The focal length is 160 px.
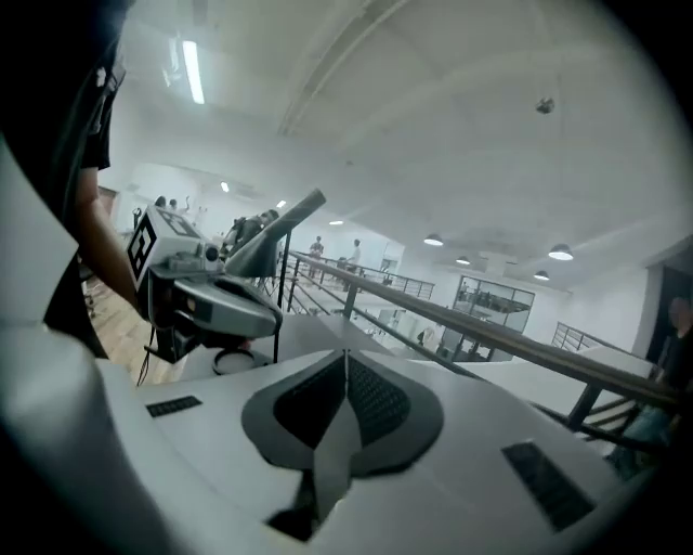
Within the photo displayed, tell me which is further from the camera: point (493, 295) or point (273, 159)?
point (493, 295)

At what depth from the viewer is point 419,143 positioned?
98.33 inches

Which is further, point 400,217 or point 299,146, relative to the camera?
point 400,217

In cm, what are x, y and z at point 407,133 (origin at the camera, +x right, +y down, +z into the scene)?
(113.4, -258.8, 235.6)

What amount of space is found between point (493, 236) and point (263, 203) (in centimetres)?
977.2

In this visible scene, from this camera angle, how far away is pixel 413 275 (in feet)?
20.644

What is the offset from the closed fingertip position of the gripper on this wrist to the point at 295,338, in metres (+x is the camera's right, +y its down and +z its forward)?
(-0.239, 0.257, 0.637)

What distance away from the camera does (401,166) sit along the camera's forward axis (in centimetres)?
330.1

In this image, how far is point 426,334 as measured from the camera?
6637 millimetres

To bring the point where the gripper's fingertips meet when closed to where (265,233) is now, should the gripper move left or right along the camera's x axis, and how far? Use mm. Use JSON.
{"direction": "left", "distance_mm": 191}

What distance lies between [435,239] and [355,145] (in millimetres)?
3336

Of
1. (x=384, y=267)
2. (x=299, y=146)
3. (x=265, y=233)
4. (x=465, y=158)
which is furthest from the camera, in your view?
(x=384, y=267)

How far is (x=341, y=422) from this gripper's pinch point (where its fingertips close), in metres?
0.416

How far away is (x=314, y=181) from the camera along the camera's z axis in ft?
14.852

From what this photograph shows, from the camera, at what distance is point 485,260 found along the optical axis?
4.829m

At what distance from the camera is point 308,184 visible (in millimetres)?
4715

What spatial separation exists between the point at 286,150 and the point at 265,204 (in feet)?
15.115

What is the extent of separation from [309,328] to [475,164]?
13.356 ft

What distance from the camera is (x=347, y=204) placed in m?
5.169

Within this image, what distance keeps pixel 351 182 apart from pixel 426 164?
211.7 cm

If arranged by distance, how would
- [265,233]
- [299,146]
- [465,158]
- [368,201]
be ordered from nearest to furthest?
[265,233], [465,158], [299,146], [368,201]

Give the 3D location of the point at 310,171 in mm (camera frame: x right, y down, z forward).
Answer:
(-1010, -2910, 4140)

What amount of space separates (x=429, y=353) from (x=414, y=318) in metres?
6.885

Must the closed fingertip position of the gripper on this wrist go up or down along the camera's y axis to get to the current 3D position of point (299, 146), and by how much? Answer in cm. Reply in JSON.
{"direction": "up", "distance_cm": 309.7}

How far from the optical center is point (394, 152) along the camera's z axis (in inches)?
115.74

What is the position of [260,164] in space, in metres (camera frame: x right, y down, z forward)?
(-2.515, -3.249, 3.963)

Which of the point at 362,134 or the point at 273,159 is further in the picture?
the point at 273,159
